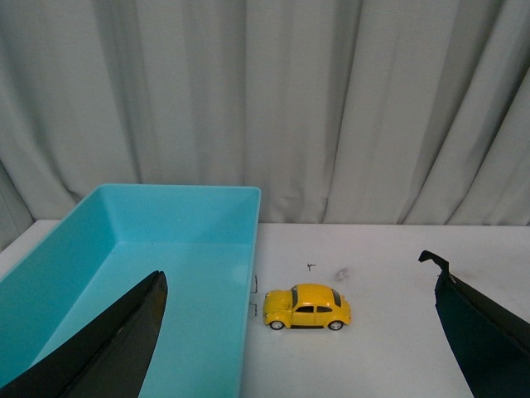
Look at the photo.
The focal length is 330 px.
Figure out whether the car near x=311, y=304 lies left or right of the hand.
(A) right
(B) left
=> A
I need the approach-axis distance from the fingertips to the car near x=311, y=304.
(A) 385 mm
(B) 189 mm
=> B
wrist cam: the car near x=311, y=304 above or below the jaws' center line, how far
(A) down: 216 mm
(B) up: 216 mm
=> A
